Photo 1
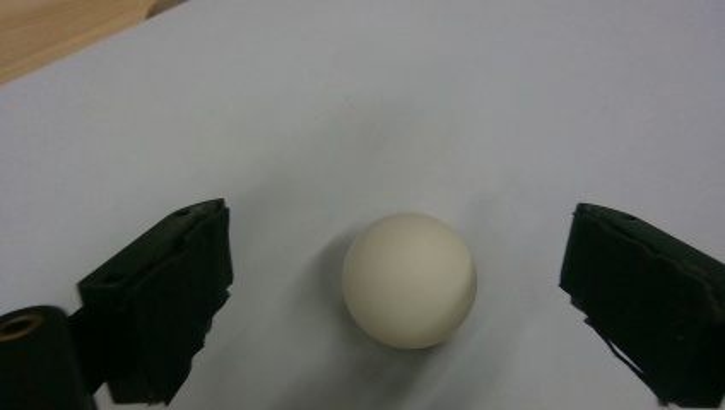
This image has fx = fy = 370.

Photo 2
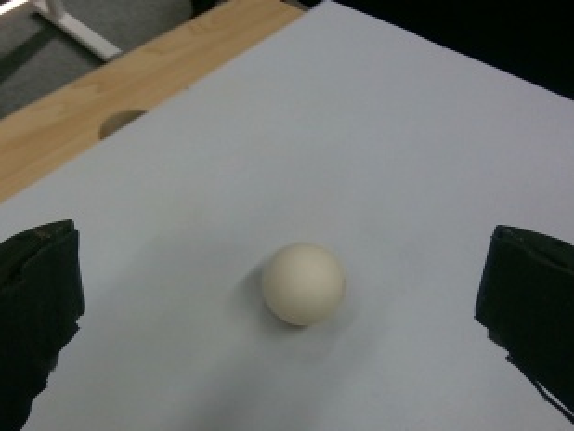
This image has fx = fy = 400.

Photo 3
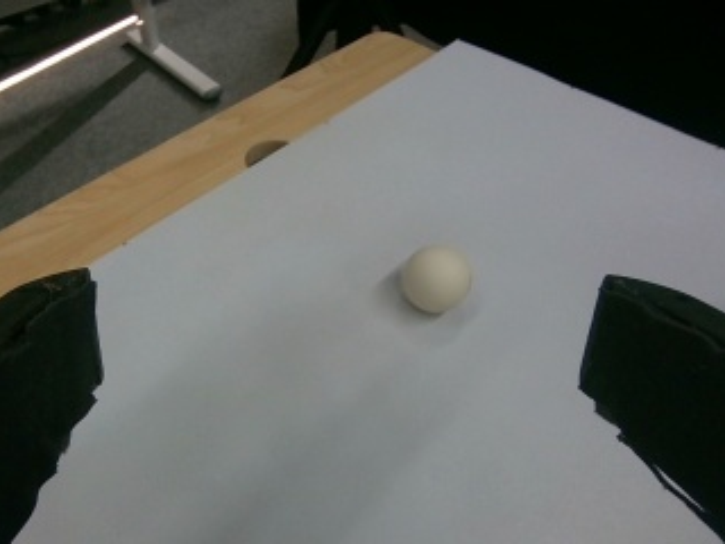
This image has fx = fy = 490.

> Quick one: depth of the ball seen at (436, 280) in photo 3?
About 27.9 cm.
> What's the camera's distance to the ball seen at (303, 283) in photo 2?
About 18.3 cm.
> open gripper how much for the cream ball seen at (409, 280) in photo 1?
About 3.7 cm.
